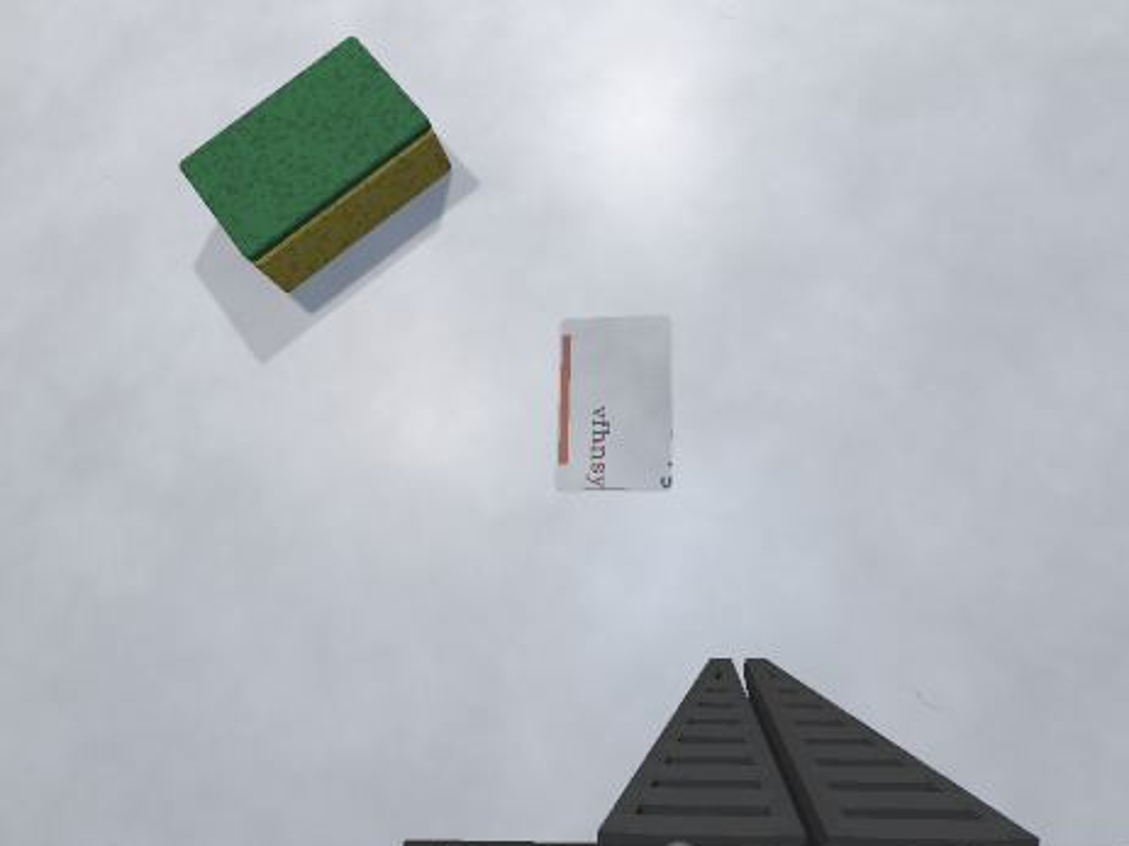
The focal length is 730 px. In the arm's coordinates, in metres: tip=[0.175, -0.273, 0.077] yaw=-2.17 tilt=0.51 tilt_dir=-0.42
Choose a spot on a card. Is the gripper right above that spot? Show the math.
Card: pixel (613, 403)
Spot straight below the gripper: (715, 656)
Offset right in the image ≈ -0.045 m
Offset up in the image ≈ 0.116 m
Image right, in the arm's axes = (cos(yaw), sin(yaw)) = (cos(-2.17), sin(-2.17)) = (-0.564, -0.826)
Image up, in the arm's axes = (-sin(yaw), cos(yaw)) = (0.826, -0.564)
Move = offset right × image right + offset up × image up = -0.045 × (-0.564, -0.826) + 0.116 × (0.826, -0.564) = (0.121, -0.028) m
Goal = tip + move = (0.175, -0.273) + (0.121, -0.028) = (0.296, -0.301) m
Length of the move = √(0.121² + (-0.028)²) = 0.124 m
Lined up (within 0.02 m)? 0.124 ≥ 0.02, so no
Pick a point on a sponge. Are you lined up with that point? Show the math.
Sponge: pixel (318, 164)
Spot straight below the gripper: (715, 656)
Offset right in the image ≈ -0.186 m
Offset up in the image ≈ 0.229 m
Image right, in the arm's axes = (cos(yaw), sin(yaw)) = (cos(-2.17), sin(-2.17)) = (-0.564, -0.826)
Image up, in the arm's axes = (-sin(yaw), cos(yaw)) = (0.826, -0.564)
Move = offset right × image right + offset up × image up = -0.186 × (-0.564, -0.826) + 0.229 × (0.826, -0.564) = (0.294, 0.024) m
Goal = tip + move = (0.175, -0.273) + (0.294, 0.024) = (0.469, -0.249) m
Length of the move = √(0.294² + 0.024²) = 0.295 m
Lined up (within 0.02 m)? 0.295 ≥ 0.02, so no
